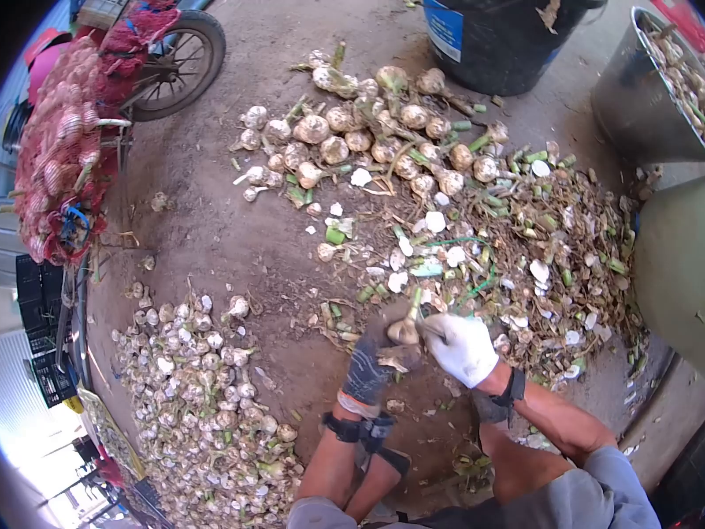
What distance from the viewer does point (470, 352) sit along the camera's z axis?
1.037 feet

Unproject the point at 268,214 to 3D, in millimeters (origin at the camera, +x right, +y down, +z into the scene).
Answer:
(-194, -116, 599)

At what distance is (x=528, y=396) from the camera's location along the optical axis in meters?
0.281

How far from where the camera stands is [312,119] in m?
0.459

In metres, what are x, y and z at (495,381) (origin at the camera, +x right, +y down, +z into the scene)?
(0.196, 0.162, 0.313)

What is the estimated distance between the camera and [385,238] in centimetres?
52.9

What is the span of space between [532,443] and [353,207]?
726 mm

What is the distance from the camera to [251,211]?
615mm

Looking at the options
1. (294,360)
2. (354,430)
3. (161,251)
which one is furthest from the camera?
(161,251)

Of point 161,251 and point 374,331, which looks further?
point 161,251

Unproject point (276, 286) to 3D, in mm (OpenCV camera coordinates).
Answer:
(-176, 49, 611)

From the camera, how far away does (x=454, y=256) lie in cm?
47.5

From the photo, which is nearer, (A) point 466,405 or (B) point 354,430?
(B) point 354,430

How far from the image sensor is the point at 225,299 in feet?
2.170

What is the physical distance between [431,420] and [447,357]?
32.1 centimetres

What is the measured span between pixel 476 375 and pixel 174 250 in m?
0.845

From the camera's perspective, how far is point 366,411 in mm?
344

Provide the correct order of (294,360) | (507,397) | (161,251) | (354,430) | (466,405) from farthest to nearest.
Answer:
(161,251) > (294,360) > (466,405) > (354,430) > (507,397)

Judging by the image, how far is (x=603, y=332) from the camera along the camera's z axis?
396 mm

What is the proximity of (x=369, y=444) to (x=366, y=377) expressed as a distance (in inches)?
5.33

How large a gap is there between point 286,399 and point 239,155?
652 millimetres

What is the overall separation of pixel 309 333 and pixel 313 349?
0.045 meters

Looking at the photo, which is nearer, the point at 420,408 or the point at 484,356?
the point at 484,356
